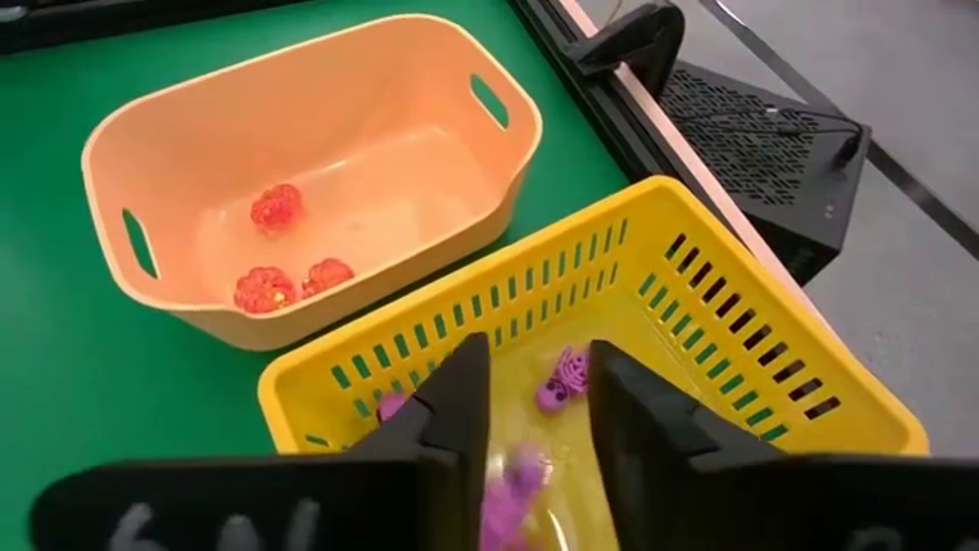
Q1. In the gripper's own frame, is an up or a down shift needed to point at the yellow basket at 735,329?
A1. You'd move down.

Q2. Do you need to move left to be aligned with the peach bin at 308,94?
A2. Yes

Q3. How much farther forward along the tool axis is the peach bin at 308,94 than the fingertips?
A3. It's 14.0 cm.

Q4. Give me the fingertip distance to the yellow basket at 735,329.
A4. Roughly 10.2 cm.

